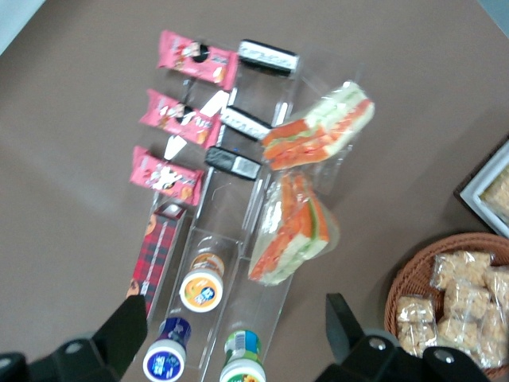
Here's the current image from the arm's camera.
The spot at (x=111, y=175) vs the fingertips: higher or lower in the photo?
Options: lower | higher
higher
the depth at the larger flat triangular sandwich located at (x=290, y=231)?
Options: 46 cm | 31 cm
31 cm
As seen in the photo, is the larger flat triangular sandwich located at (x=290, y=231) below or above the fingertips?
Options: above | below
above
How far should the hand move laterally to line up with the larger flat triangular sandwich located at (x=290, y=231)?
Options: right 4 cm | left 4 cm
right 4 cm
